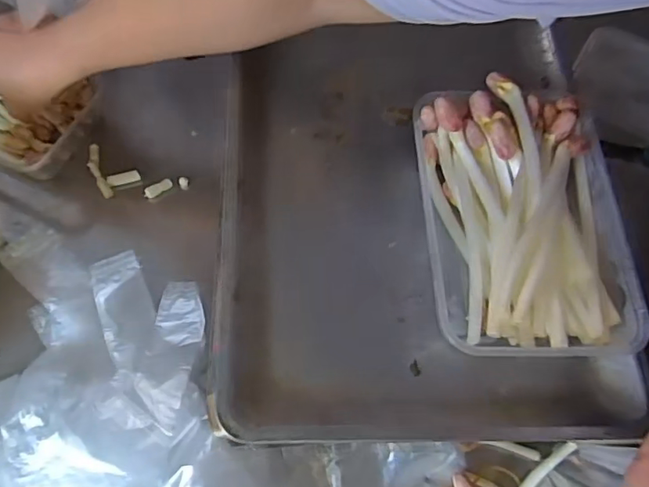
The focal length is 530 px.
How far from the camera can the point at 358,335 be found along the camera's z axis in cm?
32.0

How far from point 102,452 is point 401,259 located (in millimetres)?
229

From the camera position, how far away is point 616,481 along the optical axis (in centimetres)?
38.8

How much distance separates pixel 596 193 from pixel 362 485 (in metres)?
0.244

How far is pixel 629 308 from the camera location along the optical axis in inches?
12.01

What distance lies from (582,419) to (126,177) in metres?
0.393

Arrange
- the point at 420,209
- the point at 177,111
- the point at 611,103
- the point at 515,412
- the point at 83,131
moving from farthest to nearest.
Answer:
the point at 177,111, the point at 611,103, the point at 83,131, the point at 420,209, the point at 515,412

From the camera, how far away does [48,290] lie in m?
0.418

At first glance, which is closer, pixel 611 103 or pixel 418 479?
pixel 418 479

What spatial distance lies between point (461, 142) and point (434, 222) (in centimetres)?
5.5

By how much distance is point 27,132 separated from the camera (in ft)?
1.537

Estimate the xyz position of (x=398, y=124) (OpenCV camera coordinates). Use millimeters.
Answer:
(54, -87, 392)

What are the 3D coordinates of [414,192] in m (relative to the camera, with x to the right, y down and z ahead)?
(0.061, -0.035, 0.367)

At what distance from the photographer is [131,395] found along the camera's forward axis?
1.185ft

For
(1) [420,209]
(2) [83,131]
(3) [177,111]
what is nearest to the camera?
(1) [420,209]

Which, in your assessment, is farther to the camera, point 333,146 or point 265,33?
point 333,146

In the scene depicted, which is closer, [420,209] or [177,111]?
[420,209]

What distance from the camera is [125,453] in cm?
33.6

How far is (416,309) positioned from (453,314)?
22mm

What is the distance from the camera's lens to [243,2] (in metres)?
0.314

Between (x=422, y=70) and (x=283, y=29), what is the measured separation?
6.07 inches

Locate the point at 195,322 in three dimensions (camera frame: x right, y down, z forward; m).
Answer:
(-0.100, 0.060, 0.404)

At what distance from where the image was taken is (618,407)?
12.14 inches
